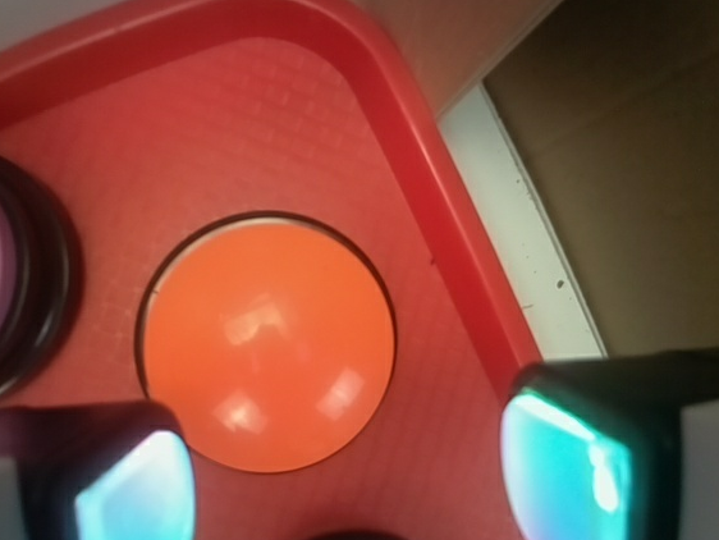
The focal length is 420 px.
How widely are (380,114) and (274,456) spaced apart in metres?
0.114

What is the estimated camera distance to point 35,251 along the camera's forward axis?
0.115 m

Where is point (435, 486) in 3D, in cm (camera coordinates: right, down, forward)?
(2.9, 8.2, 15.6)

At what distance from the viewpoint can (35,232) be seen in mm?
116

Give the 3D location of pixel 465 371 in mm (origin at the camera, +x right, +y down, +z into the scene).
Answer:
(40, 39, 161)

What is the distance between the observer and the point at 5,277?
0.345 feet

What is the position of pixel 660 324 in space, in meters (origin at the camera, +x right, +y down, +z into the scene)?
(0.114, 0.020, 0.154)

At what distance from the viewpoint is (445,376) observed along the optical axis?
159mm

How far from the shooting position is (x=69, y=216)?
5.12 inches

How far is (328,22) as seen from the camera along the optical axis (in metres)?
0.138

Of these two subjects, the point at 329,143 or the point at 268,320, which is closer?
the point at 268,320

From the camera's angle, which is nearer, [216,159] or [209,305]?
[209,305]

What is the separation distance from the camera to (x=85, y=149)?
132mm

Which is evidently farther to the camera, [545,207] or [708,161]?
[545,207]

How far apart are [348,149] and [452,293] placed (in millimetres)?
66

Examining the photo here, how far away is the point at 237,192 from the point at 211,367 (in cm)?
6.3

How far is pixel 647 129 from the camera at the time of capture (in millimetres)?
125

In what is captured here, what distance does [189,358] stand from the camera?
107 mm

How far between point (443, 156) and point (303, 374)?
82 mm

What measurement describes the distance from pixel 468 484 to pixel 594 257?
0.333 feet

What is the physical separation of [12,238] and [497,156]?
166mm
